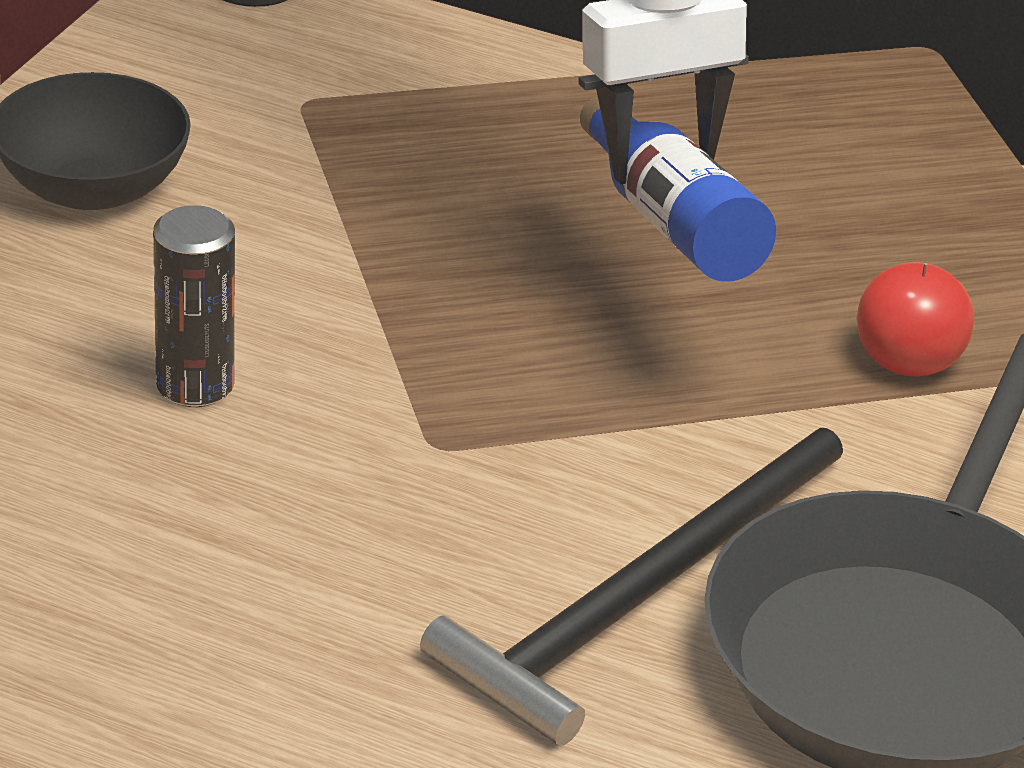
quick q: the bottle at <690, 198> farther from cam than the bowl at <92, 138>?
No
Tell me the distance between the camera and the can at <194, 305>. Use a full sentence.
In this image, the depth of the can at <194, 305> is roughly 1.81 metres.
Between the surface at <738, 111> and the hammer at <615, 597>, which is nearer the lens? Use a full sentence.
Depth-wise, of the hammer at <615, 597> and the surface at <738, 111>, the nearer is the hammer at <615, 597>.
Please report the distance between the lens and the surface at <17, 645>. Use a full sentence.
Looking through the camera, the surface at <17, 645> is about 1.68 metres away.
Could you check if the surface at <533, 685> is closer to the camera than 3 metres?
Yes
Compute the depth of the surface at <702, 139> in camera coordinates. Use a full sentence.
Measured from the camera, the surface at <702, 139> is 1.91 metres away.
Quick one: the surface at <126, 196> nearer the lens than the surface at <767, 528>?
No
